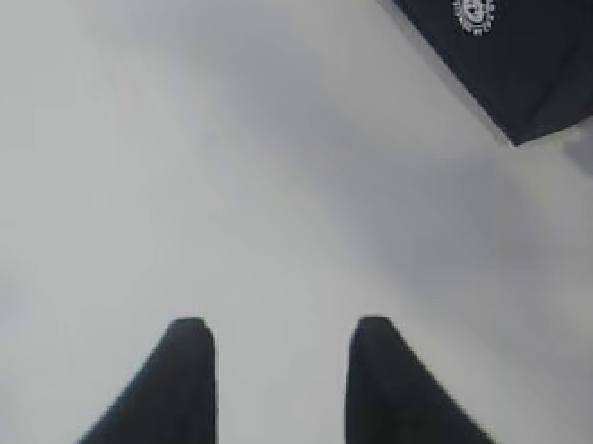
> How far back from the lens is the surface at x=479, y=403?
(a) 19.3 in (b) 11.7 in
a
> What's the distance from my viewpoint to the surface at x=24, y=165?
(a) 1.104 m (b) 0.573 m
b
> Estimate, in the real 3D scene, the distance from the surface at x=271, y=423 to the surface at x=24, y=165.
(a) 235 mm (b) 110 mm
a
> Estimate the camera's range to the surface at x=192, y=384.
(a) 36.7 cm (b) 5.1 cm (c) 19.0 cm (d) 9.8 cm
d
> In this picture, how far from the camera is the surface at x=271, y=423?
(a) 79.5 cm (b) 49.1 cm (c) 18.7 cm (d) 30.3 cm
b
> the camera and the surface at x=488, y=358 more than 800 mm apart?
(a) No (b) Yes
a
